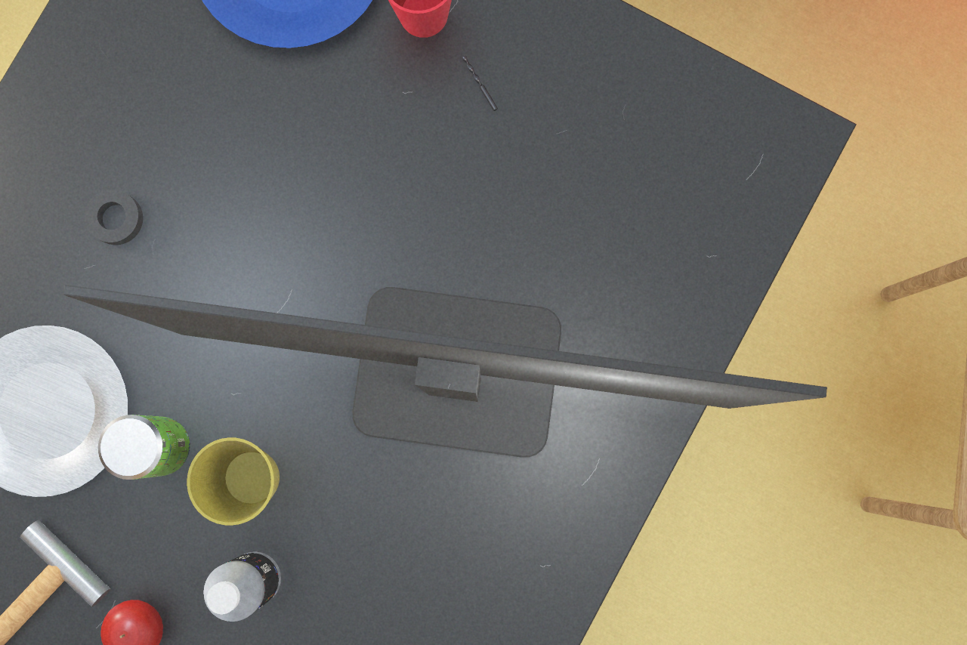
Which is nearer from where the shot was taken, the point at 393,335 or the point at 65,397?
the point at 393,335

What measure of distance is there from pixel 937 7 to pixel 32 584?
183.6 cm

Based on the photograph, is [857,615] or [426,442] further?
[857,615]

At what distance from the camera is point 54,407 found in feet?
4.390

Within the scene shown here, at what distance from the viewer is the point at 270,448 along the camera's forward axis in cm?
133.7

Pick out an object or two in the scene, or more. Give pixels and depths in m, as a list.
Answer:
- cup (232, 481): 1.330 m
- bottle (242, 586): 1.186 m

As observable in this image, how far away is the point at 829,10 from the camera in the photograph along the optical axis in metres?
2.215

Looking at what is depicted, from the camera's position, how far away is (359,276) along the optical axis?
135.5 centimetres

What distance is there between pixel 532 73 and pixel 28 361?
65.8 cm

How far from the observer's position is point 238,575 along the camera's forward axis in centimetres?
119.5

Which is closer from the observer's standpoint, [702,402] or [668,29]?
[702,402]

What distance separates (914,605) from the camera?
2.112 metres

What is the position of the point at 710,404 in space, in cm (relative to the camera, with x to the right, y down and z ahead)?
(23.3, 8.4, 122.8)

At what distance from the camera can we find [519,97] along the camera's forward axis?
137.5 centimetres

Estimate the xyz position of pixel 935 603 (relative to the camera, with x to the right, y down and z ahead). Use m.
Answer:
(0.800, 0.496, 2.112)

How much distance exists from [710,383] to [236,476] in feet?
2.044

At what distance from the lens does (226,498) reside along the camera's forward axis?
4.287 feet

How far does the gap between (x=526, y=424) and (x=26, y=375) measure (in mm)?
565
